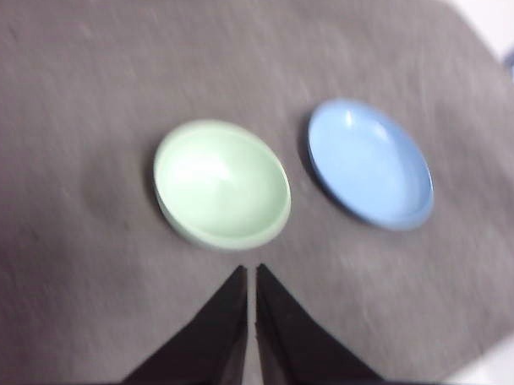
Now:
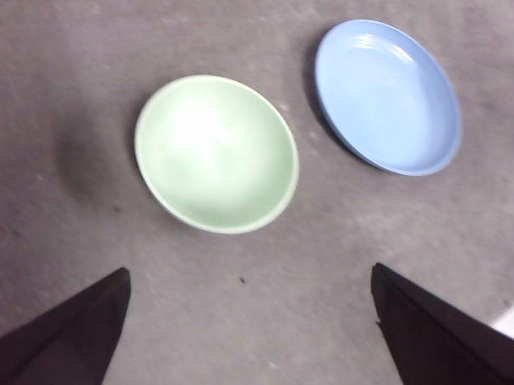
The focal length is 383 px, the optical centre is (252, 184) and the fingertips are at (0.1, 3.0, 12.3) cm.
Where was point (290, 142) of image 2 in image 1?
[285, 181]
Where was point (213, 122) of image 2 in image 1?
[220, 165]
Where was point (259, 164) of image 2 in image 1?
[257, 200]
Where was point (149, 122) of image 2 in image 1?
[166, 156]
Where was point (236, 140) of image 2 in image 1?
[238, 180]
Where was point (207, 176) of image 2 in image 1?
[211, 205]
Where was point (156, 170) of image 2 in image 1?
[169, 193]
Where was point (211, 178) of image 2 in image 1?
[215, 205]
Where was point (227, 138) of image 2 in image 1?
[231, 178]
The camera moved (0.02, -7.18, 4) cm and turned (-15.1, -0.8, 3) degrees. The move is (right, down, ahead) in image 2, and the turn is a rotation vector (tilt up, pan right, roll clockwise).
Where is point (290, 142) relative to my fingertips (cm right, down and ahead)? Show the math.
Match in image 1: (285, 181)
Lens distortion: small
Corrected for the turn = (285, 181) rotated by (15.1, 0.8, -3) degrees = (289, 75)
Parallax in y = 75 - 142 = -67 px
Pixels from centre = 75 - 184 = -109 px
Depth = (focal length * move down - pixels from centre * move ahead) / parallax = (383 * (-7.18) - (-109) * 4) / (-67) = (-2749.94 - (-436)) / (-67) = -2313.94 / (-67) = 34.5 cm
Right of the camera = (x - centre x) * depth / focal length = (290 - 252) * 34.5 / 383 = 3.4 cm
Down from the camera = (y - centre y) * depth / focal length = (142 - 184) * 34.5 / 383 = -3.8 cm
From the fingertips = (right, down, depth) - fingertips = (3.4, -3.8, 34.5) - (0.1, 3.0, 12.3) = (3.3, -6.8, 22.2) cm
Between the fingers? no
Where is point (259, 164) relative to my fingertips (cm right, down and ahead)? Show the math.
Match in image 1: (257, 200)
Lens distortion: small
Corrected for the turn = (257, 200) rotated by (15.1, 0.8, -3) degrees = (261, 97)
Parallax in y = 97 - 164 = -67 px
Pixels from centre = 97 - 184 = -87 px
Depth = (focal length * move down - pixels from centre * move ahead) / parallax = (383 * (-7.18) - (-87) * 4) / (-67) = (-2749.94 - (-348)) / (-67) = -2401.94 / (-67) = 35.8 cm
Right of the camera = (x - centre x) * depth / focal length = (259 - 252) * 35.8 / 383 = 0.7 cm
Down from the camera = (y - centre y) * depth / focal length = (164 - 184) * 35.8 / 383 = -1.9 cm
From the fingertips = (right, down, depth) - fingertips = (0.7, -1.9, 35.8) - (0.1, 3.0, 12.3) = (0.6, -4.9, 23.5) cm
Between the fingers? no
